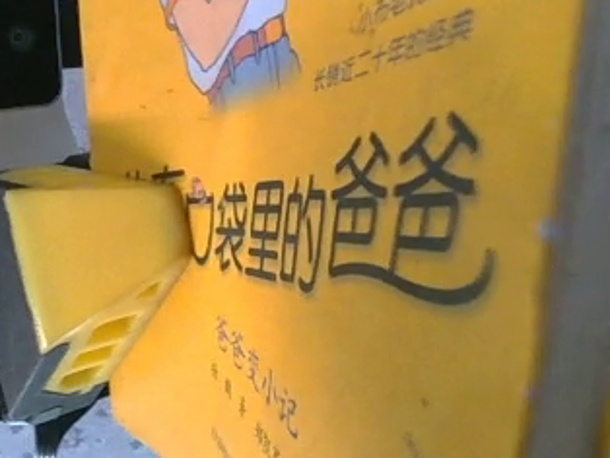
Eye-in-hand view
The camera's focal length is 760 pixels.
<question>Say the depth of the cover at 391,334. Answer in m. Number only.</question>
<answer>0.068</answer>
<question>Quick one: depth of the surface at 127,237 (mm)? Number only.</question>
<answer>142</answer>
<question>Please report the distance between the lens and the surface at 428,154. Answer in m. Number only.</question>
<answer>0.063</answer>
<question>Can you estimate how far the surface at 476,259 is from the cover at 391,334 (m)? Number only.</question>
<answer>0.013</answer>
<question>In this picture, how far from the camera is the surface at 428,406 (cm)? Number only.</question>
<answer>6.4</answer>
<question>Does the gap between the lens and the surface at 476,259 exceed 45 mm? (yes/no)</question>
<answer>Yes.</answer>
